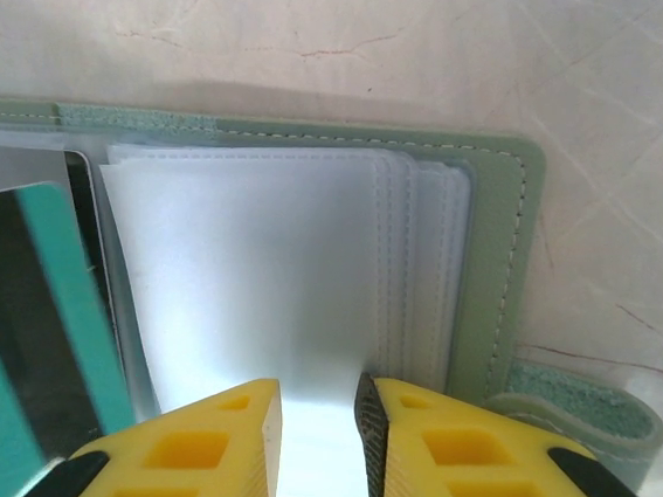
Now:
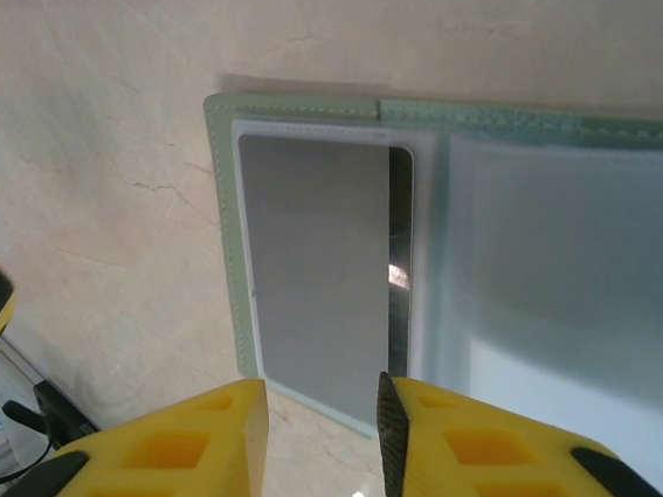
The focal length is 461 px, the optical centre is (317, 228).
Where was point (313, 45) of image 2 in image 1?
[2, 43]
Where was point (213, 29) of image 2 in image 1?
out of view
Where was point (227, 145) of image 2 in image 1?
out of view
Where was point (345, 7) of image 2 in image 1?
[25, 5]
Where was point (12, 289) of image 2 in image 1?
out of view
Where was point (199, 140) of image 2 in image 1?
out of view
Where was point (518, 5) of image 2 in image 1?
[170, 12]
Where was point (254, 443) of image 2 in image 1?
on the gripper
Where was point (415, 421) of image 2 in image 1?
on the gripper
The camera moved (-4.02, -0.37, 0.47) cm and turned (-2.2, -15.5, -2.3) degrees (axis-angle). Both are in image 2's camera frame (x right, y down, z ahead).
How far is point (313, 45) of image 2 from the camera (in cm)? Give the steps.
In image 1: (2, 43)
Lens distortion: small
Corrected for the turn = (2, 43) rotated by (2.2, 15.5, 2.3) degrees = (163, 38)
Parallax in x = 163 - 313 = -150 px
Pixels from centre = 163 - 317 = -154 px
Depth = (focal length * move right - pixels from centre * move ahead) / parallax = (461 * (-4.02) - (-154) * 0.47) / (-150) = (-1853.22 - (-72.38)) / (-150) = -1780.84 / (-150) = 11.9 cm
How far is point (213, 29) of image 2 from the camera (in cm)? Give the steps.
In image 1: out of view, so can't triangulate
Estimated depth ~ 13.5 cm
